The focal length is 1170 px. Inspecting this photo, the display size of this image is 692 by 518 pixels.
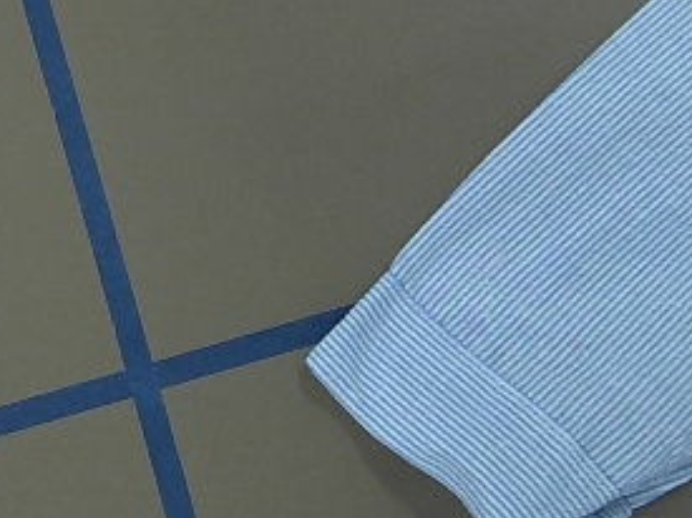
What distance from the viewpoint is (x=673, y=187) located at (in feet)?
1.424

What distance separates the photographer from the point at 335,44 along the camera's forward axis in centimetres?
43.0

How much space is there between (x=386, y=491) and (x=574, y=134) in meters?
0.142

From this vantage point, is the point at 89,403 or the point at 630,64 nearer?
the point at 89,403

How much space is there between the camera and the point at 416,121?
1.411 ft

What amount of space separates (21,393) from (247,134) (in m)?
0.123

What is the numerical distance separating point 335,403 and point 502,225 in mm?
86

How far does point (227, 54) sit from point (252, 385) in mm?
121

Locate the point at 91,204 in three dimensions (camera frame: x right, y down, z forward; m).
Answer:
(-0.091, -0.019, 0.415)

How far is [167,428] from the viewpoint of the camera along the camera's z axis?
409 millimetres

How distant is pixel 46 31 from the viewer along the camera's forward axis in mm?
420

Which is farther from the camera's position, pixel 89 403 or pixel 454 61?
pixel 454 61

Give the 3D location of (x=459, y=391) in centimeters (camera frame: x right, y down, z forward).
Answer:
(3.7, 4.4, 41.1)

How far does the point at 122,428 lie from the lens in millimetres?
408

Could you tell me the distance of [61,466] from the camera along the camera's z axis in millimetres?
404

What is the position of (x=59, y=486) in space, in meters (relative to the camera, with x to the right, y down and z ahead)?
(-0.099, 0.080, 0.403)

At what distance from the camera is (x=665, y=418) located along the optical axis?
418 millimetres

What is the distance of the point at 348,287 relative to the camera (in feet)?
1.381

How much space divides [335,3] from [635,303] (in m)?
0.149

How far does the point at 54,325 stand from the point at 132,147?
70 mm
